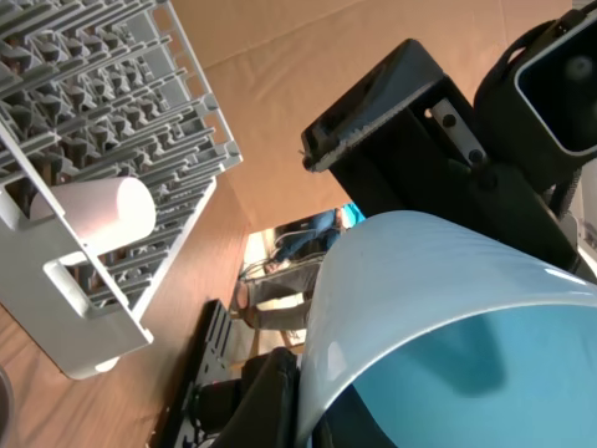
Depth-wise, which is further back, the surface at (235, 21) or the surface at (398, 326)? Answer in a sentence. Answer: The surface at (235, 21) is further.
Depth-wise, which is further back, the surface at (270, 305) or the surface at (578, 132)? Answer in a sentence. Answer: The surface at (270, 305) is further.
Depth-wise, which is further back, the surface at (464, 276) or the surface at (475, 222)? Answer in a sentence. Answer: The surface at (475, 222) is further.
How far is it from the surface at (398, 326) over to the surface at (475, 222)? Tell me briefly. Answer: Around 12.8 centimeters, point to point.
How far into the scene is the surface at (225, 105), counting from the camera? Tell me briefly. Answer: 88.2 centimeters or so.
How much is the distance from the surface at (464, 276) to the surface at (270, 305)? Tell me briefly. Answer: About 249.8 centimeters apart.
